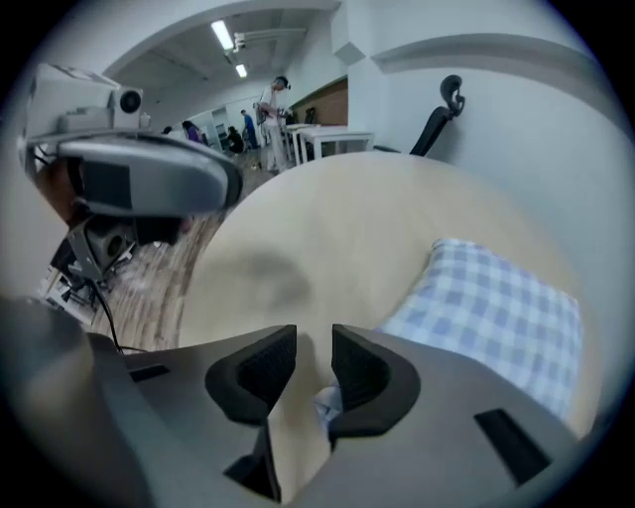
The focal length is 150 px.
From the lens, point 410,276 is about 14.5 centimetres away.
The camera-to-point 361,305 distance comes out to 13.4 centimetres.
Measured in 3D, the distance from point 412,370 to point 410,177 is 42.9 centimetres.
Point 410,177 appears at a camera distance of 33.1 centimetres.
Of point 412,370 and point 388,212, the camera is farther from point 388,212.
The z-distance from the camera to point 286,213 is 24.8 centimetres.
